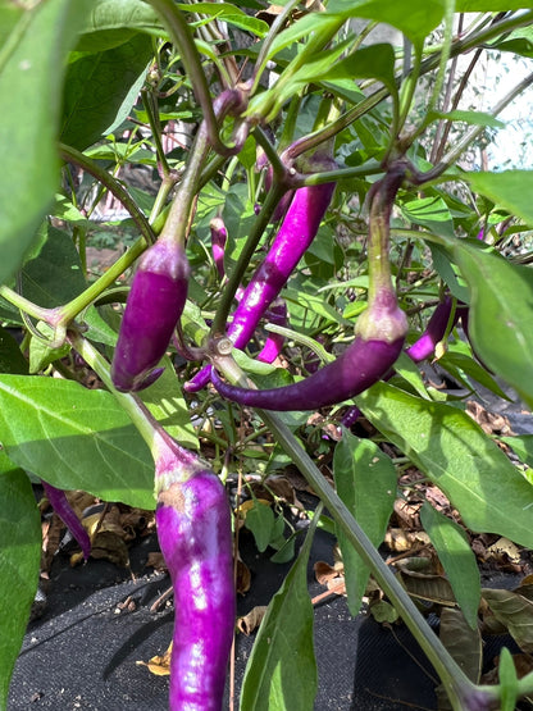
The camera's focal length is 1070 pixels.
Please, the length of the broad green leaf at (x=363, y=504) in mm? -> 80 millimeters
